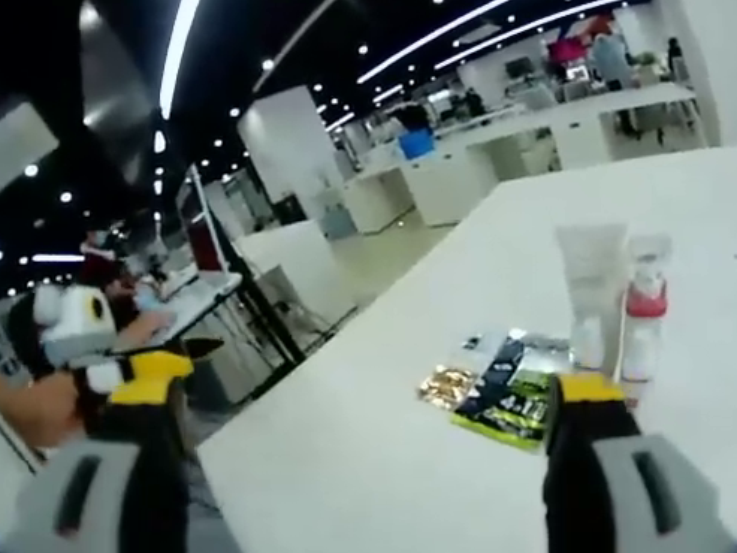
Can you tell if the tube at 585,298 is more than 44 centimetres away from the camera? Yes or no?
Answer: no
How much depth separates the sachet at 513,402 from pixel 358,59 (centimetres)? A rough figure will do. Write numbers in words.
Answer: three hundred ninety-three centimetres
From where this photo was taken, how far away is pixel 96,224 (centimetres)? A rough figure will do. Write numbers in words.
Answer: three hundred twenty-five centimetres
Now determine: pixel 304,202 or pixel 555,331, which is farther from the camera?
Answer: pixel 304,202
